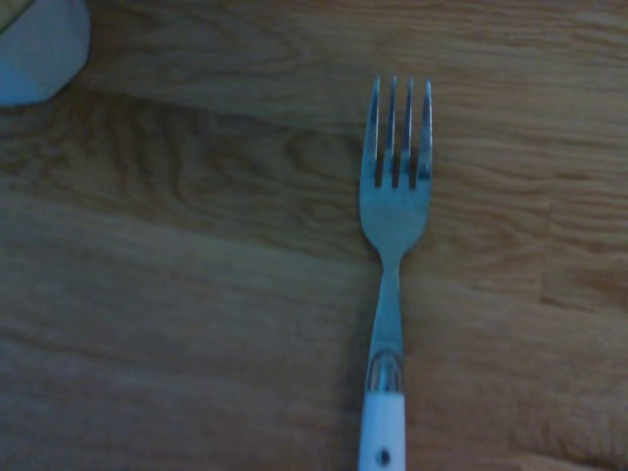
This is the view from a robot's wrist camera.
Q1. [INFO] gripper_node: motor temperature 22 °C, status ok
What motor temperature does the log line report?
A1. 22 °C

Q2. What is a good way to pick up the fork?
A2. Grip it by the handle, away from the tines

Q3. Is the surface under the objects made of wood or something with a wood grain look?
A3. Yes, it shows wood grain

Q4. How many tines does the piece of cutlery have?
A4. Four tines

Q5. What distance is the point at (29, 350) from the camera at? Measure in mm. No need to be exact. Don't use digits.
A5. Two hundred thirty millimetres.

